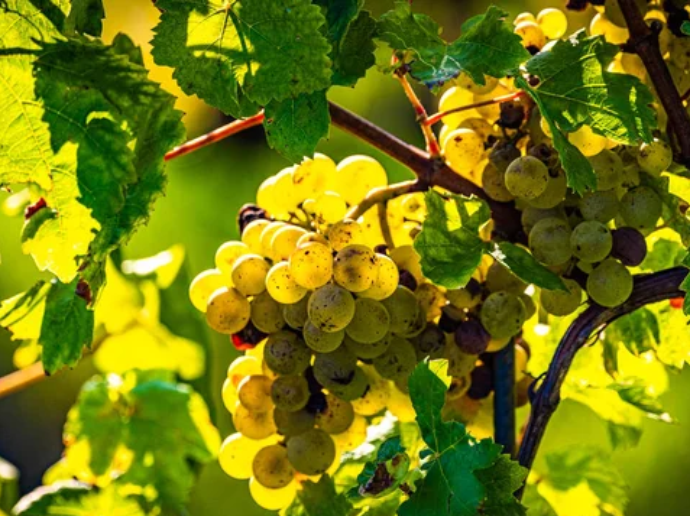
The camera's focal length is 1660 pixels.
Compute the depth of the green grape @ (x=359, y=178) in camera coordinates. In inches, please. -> approx. 21.5 inches
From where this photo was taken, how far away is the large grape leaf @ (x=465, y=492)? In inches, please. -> approx. 18.2 inches
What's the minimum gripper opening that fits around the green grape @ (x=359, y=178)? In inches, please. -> approx. 0.5 inches
